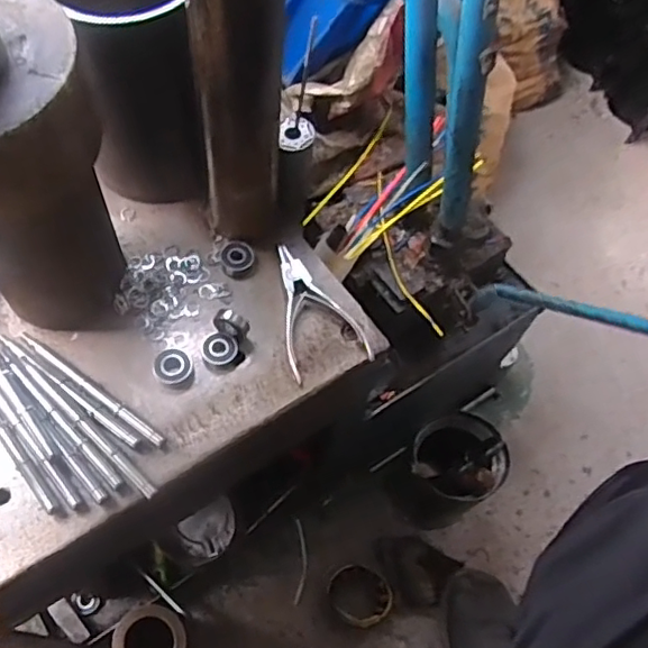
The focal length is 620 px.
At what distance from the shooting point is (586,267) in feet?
3.786

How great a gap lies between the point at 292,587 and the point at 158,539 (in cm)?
20.0

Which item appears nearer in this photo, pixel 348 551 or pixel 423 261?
pixel 423 261

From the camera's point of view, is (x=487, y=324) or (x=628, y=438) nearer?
(x=487, y=324)

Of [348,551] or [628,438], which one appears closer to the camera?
[348,551]

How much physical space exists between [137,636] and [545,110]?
118.4 centimetres

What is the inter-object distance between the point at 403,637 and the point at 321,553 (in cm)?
15.8

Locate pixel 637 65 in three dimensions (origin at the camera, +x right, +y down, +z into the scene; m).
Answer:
(0.527, -0.431, 1.262)

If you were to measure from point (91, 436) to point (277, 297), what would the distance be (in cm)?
20.5

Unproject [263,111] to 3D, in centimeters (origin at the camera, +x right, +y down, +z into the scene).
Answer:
(-5.1, -15.4, 49.6)

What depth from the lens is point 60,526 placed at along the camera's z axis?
1.464 ft

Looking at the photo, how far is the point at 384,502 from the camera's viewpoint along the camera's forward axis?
2.984 feet

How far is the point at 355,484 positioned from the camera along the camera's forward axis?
0.909 m

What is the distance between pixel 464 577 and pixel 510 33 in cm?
95.6

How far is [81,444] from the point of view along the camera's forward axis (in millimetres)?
468

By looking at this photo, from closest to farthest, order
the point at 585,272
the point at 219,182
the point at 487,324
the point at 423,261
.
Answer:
1. the point at 219,182
2. the point at 423,261
3. the point at 487,324
4. the point at 585,272

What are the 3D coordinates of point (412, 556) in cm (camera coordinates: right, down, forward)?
(11.6, 32.0, 83.4)

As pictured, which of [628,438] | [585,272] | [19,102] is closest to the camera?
[19,102]

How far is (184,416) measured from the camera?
0.499 metres

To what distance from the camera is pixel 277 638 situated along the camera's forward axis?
2.659ft

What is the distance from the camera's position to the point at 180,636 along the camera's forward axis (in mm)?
684

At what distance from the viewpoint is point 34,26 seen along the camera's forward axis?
15.62 inches

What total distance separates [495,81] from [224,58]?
0.817 m
